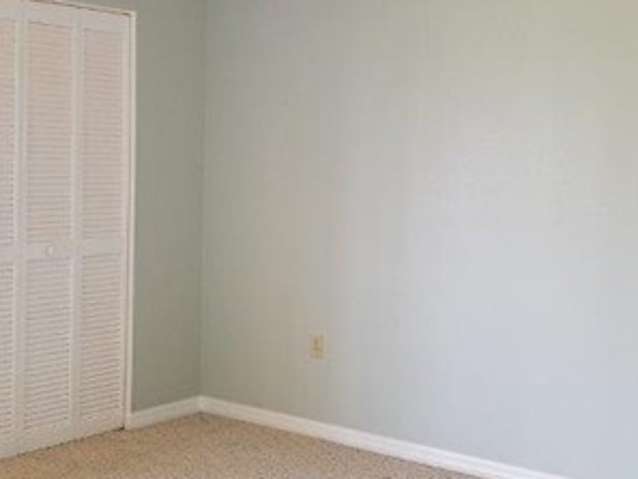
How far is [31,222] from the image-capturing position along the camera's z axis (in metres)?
4.30

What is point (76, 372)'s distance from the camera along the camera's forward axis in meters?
4.53

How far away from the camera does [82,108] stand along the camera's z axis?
14.6 ft

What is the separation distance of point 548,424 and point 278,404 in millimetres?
1433

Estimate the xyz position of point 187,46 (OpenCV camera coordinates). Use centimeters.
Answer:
(-64, -96, 486)

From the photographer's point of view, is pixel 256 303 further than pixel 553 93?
Yes

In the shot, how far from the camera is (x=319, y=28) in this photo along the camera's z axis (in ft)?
14.9

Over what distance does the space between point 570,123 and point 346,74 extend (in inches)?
45.1

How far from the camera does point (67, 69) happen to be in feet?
14.4

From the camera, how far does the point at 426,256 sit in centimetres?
421

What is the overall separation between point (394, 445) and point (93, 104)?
6.71ft

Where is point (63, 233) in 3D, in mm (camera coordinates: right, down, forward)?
(-1136, -31, 4437)

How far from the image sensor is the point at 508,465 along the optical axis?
3997mm

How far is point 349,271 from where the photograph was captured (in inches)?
177

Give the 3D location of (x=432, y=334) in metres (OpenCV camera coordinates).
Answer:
(0.49, 0.40, 4.21)

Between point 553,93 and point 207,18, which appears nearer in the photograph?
point 553,93

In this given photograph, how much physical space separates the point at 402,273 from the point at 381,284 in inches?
5.0

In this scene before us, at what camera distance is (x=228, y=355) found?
4.96 meters

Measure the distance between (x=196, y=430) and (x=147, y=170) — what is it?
1.26 m

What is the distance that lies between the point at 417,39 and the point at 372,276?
1.06m
